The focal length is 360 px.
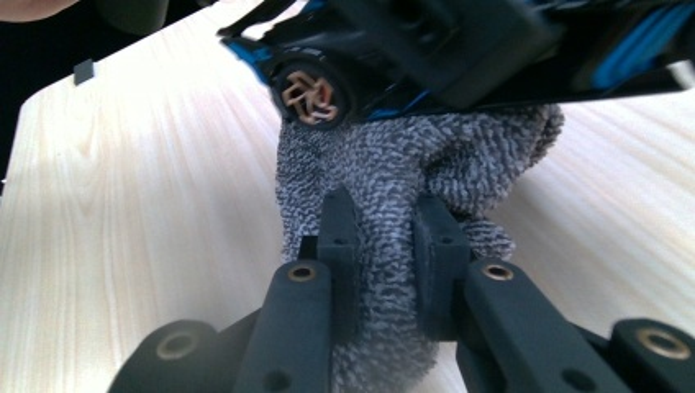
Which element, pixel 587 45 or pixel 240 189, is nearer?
pixel 587 45

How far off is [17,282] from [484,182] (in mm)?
282

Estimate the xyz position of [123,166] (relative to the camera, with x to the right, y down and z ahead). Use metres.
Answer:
(-0.169, -0.022, 0.267)

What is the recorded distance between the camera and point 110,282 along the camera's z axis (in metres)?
0.204

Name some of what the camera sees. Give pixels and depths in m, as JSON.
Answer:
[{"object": "cloth", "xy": [394, 189], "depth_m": 0.089}]

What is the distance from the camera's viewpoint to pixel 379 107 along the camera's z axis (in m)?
0.092

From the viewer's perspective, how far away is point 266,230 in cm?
19.8

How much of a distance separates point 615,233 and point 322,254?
142 mm

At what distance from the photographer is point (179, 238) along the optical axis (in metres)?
0.210

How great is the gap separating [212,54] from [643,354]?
1.205 ft

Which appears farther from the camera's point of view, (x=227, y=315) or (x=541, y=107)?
(x=227, y=315)

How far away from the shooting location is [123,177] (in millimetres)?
259

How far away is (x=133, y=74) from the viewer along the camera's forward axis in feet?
1.166

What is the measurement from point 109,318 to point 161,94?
8.12 inches

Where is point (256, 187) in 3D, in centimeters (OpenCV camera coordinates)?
(-5.6, -0.5, 21.9)

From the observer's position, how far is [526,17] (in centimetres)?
6.0

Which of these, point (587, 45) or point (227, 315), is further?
point (227, 315)

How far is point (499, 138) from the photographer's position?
3.39 inches
